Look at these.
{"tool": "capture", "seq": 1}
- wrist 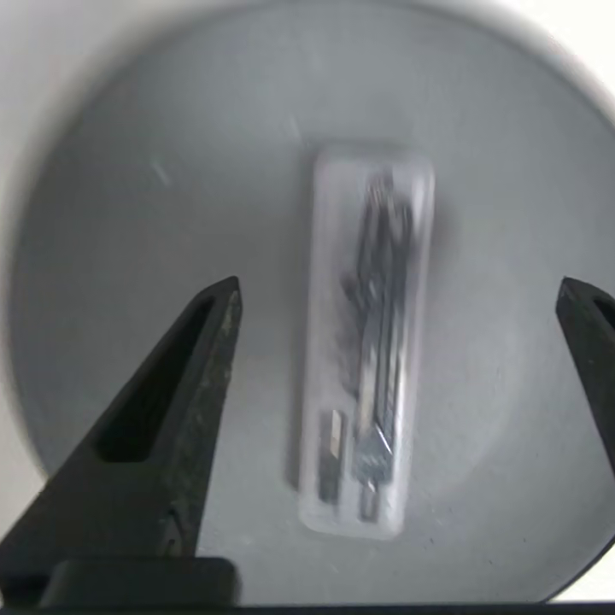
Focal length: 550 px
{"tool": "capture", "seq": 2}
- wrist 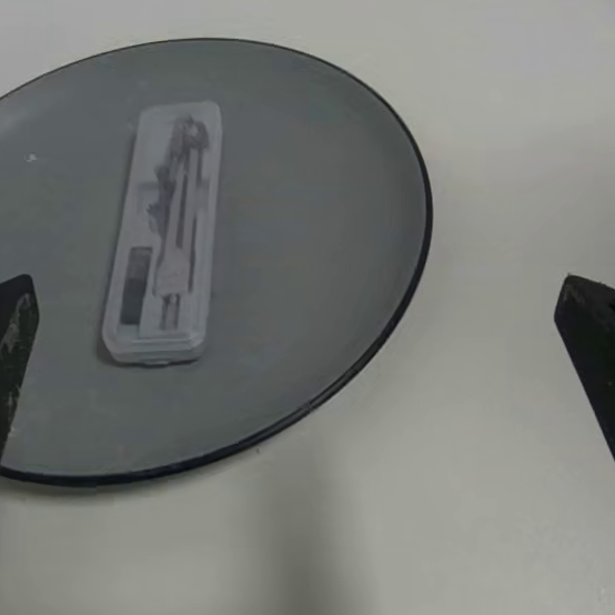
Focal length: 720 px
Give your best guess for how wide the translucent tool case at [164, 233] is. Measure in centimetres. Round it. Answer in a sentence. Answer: A gripper closing on the translucent tool case at [164, 233] needs an opening of about 4 cm.
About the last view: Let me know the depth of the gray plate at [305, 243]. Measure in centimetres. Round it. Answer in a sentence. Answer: Looking through the camera, the gray plate at [305, 243] is about 27 cm away.
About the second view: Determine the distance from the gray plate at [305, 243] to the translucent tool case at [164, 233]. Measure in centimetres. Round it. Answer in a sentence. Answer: The gray plate at [305, 243] and the translucent tool case at [164, 233] are 6 cm apart.
